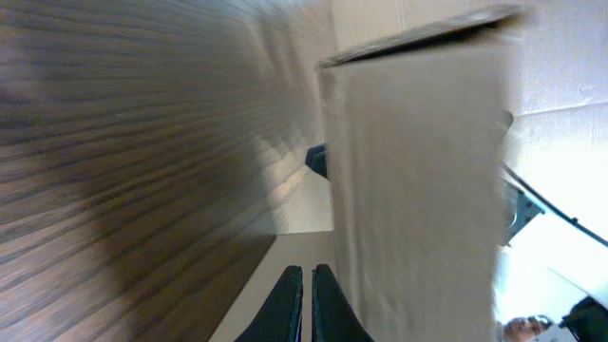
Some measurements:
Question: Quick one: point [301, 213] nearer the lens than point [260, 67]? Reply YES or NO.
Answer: NO

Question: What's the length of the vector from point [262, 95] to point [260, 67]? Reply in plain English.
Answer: The Euclidean distance from point [262, 95] to point [260, 67] measures 0.03 meters.

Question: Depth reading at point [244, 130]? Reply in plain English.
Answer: Point [244, 130] sits 0.28 meters from the camera.

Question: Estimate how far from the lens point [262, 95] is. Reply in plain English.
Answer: Relative to the camera, point [262, 95] sits at a depth of 0.33 meters.

